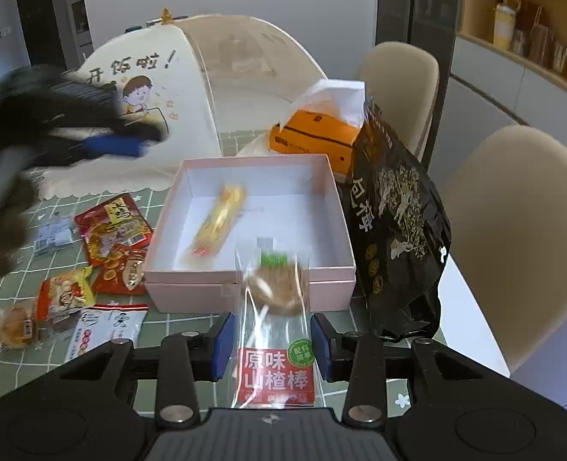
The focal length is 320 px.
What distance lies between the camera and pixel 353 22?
1714mm

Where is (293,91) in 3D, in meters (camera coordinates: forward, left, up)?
(0.699, -0.025, 0.325)

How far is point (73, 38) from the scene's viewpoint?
9.500 feet

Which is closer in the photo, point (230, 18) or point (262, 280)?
point (262, 280)

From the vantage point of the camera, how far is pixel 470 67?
1007mm

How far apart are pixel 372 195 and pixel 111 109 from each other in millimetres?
252

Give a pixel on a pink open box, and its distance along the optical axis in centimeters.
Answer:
(322,273), 27.7 centimeters

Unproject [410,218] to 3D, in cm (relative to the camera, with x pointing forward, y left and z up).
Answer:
(24.6, -10.4, 1.1)

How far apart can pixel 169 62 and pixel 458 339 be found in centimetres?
56.5

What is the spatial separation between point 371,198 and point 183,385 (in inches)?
11.48

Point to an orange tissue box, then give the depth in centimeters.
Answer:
(317, 138), 44.8 centimeters

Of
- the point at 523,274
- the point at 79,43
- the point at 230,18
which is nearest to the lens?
the point at 523,274

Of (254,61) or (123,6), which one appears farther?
(123,6)

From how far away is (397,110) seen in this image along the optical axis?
0.98m

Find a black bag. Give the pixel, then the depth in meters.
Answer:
(393, 229), 0.274 meters

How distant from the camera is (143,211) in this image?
17.29 inches

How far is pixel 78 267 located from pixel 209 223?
0.19 m

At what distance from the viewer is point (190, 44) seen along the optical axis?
455 millimetres

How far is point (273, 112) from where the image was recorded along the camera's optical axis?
0.71 metres

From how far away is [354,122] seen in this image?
42.8 cm

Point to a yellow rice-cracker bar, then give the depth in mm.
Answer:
[220,218], 389 mm

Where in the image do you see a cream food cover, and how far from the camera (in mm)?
(190, 82), 451 mm

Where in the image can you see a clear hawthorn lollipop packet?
[274, 327]
